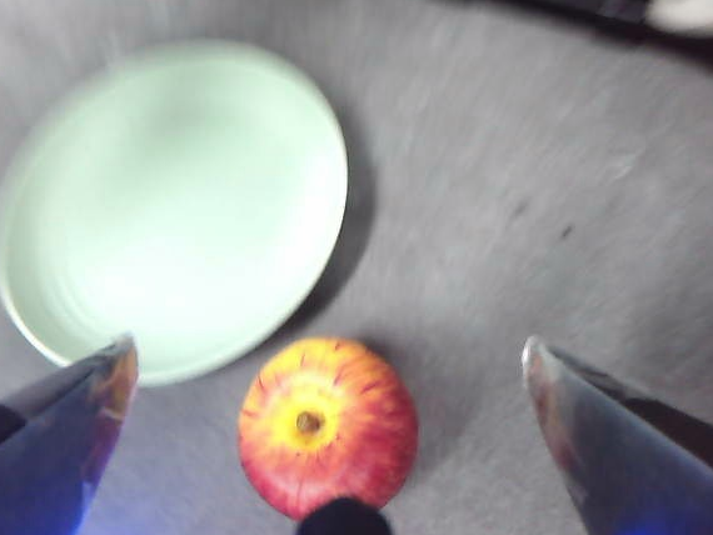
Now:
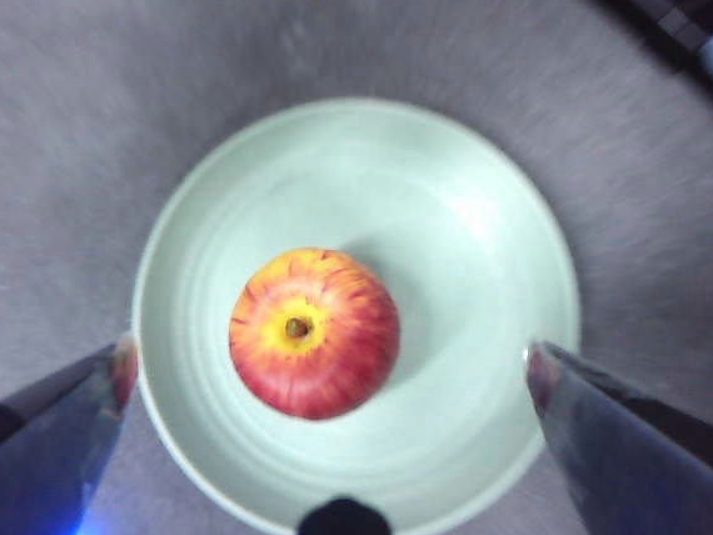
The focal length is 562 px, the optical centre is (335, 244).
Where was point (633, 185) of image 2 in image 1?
[377, 56]
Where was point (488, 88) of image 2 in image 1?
[254, 29]
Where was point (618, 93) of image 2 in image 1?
[349, 0]
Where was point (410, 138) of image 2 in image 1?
[191, 72]
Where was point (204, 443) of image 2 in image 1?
[68, 343]
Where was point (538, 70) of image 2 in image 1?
[287, 6]
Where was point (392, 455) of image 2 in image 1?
[232, 310]
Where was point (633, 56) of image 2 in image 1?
out of view
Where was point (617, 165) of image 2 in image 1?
[361, 47]
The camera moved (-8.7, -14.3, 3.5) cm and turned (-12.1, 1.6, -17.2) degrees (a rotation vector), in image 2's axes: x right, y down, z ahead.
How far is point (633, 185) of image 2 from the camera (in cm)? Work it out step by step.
Same point in image 1: (377, 56)
Lens distortion: small
With the camera's turn undone = (377, 56) rotated by (12.1, -1.6, 17.2) degrees = (442, -64)
Shift in y = -64 - 185 = -249 px
Pixels from centre = -64 - 244 = -308 px
Depth = (focal length * move down - pixels from centre * move ahead) / shift = (562 * (-14.3) - (-308) * 3.5) / (-249) = (-8036.6 - (-1078)) / (-249) = -6958.6 / (-249) = 27.9 cm
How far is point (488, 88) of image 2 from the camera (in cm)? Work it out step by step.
Same point in image 1: (254, 29)
Lens distortion: small
With the camera's turn undone = (254, 29) rotated by (12.1, -1.6, 17.2) degrees = (322, -140)
Shift in y = -140 - 88 = -228 px
Pixels from centre = -140 - 244 = -384 px
Depth = (focal length * move down - pixels from centre * move ahead) / shift = (562 * (-14.3) - (-384) * 3.5) / (-228) = (-8036.6 - (-1344)) / (-228) = -6692.6 / (-228) = 29.4 cm
